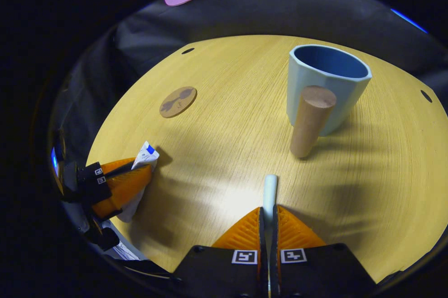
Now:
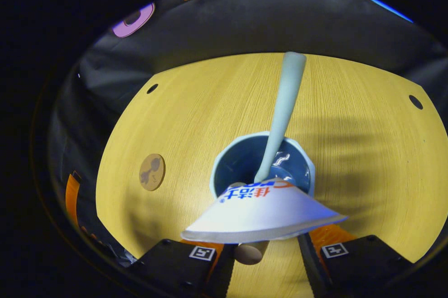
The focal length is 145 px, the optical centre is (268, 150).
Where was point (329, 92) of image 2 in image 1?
hidden
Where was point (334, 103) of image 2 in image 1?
hidden
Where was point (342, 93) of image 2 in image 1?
hidden
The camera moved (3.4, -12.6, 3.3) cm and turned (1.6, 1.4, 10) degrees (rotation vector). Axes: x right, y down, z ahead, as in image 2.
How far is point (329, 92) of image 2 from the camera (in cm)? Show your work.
Match in image 1: hidden, so can't triangulate
Depth by eye ≈ 25.0 cm
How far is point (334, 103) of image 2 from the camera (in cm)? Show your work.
Match in image 1: hidden, so can't triangulate
Depth by eye ≈ 23.7 cm
